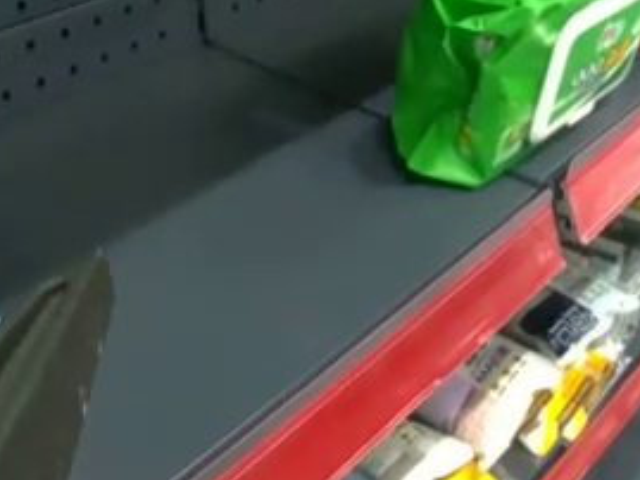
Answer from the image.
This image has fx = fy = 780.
The actual distance between the shelf seen at 239,352 and the spot at pixel 293,217 is close to 105 millimeters.
Measured in 3D, the distance from the spot at pixel 74,10 to the spot at pixel 53,141 is 97 millimeters.
From where the picture was taken, the spot at pixel 534,388 is about 781 millimeters away.
In the comparison between the shelf seen at 239,352 and the spot at pixel 293,217, the closer to the camera is the shelf seen at 239,352.
From the spot at pixel 534,388 to the spot at pixel 196,255 it is 494 millimeters.
The spot at pixel 53,141 sits 503 millimeters from the camera.
The spot at pixel 74,10 appears at a camera distance of 540 millimeters.
